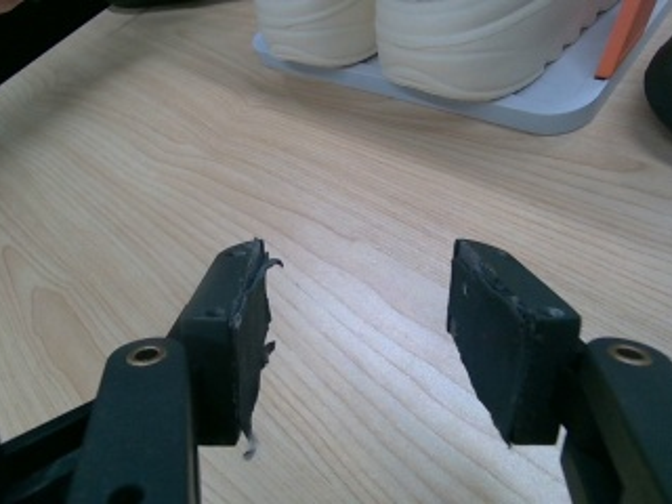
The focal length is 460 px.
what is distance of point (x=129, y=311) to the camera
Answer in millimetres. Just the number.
233
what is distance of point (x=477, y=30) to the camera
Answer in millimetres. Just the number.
200
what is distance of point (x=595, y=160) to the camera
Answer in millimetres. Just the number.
207
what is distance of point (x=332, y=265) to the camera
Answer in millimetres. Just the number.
213
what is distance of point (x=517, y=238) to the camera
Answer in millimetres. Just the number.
195
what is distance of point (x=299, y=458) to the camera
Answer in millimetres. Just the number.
167
